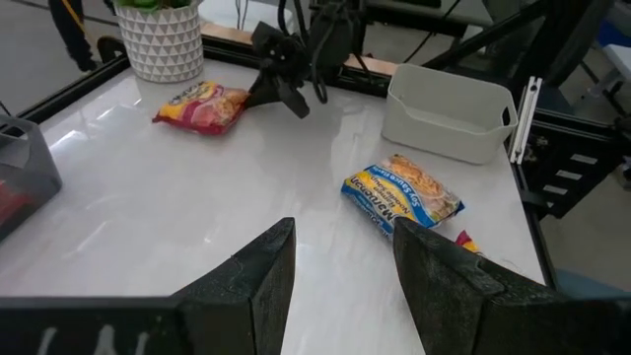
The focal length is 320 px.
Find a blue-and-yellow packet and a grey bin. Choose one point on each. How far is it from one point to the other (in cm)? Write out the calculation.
Blue-and-yellow packet: at (392, 190), depth: about 40.8 cm
Grey bin: at (471, 105), depth: about 56.6 cm
Gap in the image plane: about 23.1 cm
Depth gap = 56.6 - 40.8 = 15.8 cm
Total distance = sqrt(gap in the image plane^2 + depth gap^2) = sqrt(23.1^2 + 15.8^2) = 28.0 cm
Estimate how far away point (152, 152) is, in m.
0.46
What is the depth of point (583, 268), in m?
1.41
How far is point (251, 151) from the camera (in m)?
0.48
